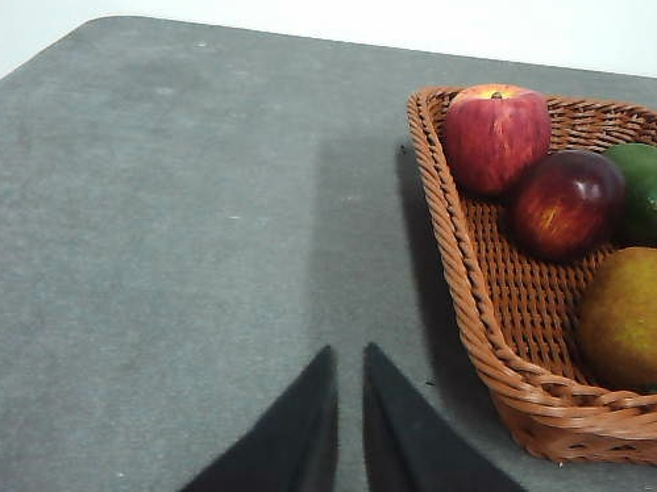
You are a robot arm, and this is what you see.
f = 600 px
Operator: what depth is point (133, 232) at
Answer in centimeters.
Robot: 34.4 cm, roughly.
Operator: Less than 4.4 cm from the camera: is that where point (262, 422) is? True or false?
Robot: false
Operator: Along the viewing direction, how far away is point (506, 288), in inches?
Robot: Estimated at 12.7 in.
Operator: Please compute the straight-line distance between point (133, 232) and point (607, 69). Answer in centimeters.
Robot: Looks like 60.5 cm.
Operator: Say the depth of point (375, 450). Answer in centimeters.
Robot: 10.4 cm or so.
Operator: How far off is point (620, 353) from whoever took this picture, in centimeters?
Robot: Estimated at 25.1 cm.
